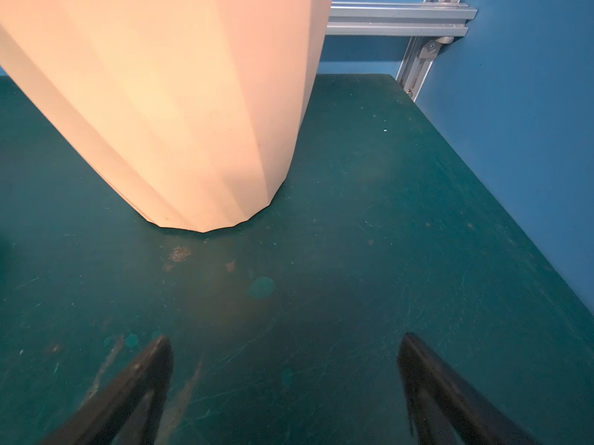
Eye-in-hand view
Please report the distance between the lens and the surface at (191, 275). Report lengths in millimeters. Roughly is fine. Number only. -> 181
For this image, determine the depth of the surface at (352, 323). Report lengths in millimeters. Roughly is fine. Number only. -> 177
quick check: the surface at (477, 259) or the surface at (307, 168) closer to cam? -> surface at (477, 259)
